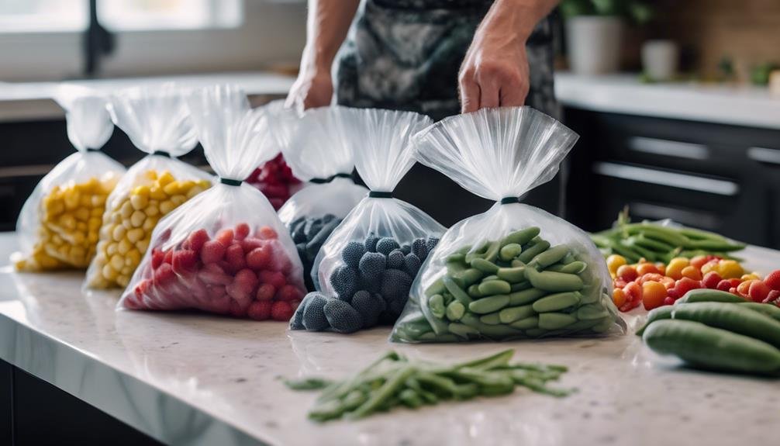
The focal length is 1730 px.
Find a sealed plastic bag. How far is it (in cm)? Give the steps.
Position in the image: (224, 228)
Endpoints: (215, 312), (236, 88)
Apparent span = √((236 − 215)² + (312 − 88)²) = 225 px
True span ≈ 24.9 cm
Depth = focal length × true span / apparent span = 1730 × 24.9 / 225 = 191.5 cm
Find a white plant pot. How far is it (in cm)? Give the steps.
Position in the image: (594, 43)
Endpoints: (592, 15), (596, 73)
Apparent span = √((596 − 592)² + (73 − 15)²) = 58 px
True span ≈ 14.2 cm
Depth = focal length × true span / apparent span = 1730 × 14.2 / 58 = 423.6 cm
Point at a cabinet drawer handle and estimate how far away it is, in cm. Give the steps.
Position in the image: (667, 178)
Endpoints: (593, 167), (738, 190)
Apparent span = √((738 − 593)² + (190 − 167)²) = 147 px
True span ≈ 30.3 cm
Depth = focal length × true span / apparent span = 1730 × 30.3 / 147 = 356.6 cm
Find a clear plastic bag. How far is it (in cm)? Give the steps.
Position in the image: (505, 240)
Endpoints: (491, 109), (517, 338)
Apparent span = √((517 − 491)² + (338 − 109)²) = 230 px
True span ≈ 23.7 cm
Depth = focal length × true span / apparent span = 1730 × 23.7 / 230 = 178.3 cm
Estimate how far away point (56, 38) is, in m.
3.90
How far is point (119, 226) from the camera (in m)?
2.03
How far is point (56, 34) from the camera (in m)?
3.90
